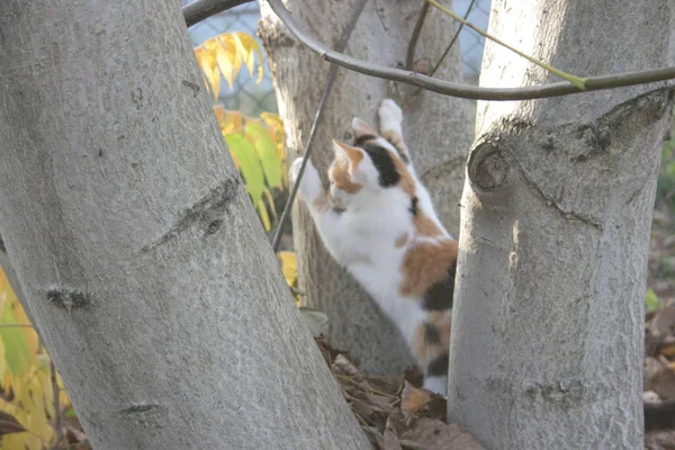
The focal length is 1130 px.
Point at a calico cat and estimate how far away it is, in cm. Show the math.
Location: (388, 235)
Endpoints: (352, 123), (444, 393)
Size in the image = √((444 - 352)² + (393 - 123)²) = 285 px
Actual size ≈ 38.7 cm
Distance from the camera = focal length × actual size / size in the image = 1130 × 38.7 / 285 = 153.4 cm
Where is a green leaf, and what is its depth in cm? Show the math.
Location: (248, 164)
Endpoints: (235, 133), (260, 198)
Size in the image = √((260 - 235)² + (198 - 133)²) = 70 px
Actual size ≈ 9.1 cm
Distance from the camera = focal length × actual size / size in the image = 1130 × 9.1 / 70 = 146.9 cm
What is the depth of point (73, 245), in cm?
94.8
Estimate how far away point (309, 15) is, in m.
1.42
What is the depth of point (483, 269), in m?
1.07
